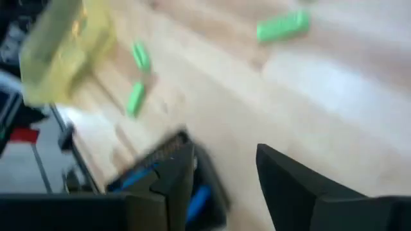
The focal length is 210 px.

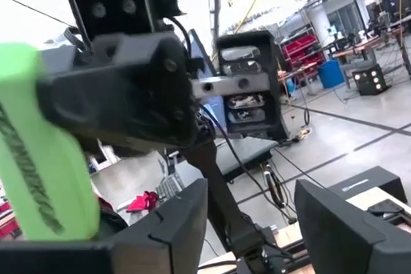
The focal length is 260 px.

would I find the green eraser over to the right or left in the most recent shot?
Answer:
left
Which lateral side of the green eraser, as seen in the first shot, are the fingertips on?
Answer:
left
